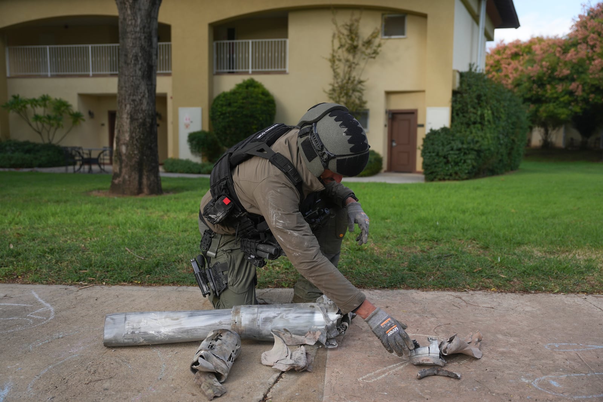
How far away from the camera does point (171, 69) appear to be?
17109 mm

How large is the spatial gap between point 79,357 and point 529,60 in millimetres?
25809

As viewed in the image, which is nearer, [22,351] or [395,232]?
[22,351]

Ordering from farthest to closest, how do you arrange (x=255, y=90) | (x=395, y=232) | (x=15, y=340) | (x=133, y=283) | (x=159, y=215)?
(x=255, y=90)
(x=159, y=215)
(x=395, y=232)
(x=133, y=283)
(x=15, y=340)

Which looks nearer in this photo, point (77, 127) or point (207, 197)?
point (207, 197)

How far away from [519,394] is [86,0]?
61.3 ft

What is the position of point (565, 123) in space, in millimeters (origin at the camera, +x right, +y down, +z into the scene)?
(16029, -4684, 29781)

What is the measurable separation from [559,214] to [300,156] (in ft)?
17.9

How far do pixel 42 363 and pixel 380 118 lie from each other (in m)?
14.3

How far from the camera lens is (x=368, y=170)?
14883mm

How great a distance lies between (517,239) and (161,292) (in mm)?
3690

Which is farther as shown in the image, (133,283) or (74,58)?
(74,58)

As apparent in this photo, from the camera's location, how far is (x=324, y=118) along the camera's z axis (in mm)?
2627

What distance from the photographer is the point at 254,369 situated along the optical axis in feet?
8.70

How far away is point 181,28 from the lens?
16.6 m

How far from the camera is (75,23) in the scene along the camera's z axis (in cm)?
1933

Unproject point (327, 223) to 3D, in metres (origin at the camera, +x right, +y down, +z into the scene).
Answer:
(0.17, 0.16, 3.33)

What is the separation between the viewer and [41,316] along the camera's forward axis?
3299mm

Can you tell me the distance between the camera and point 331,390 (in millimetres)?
2441

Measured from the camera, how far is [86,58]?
1884 cm

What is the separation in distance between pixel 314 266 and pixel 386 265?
2.06 metres

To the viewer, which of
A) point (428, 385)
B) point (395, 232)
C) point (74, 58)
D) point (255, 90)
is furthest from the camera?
point (74, 58)

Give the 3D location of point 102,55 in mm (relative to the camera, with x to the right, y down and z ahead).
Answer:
(-7603, -5567, 18750)
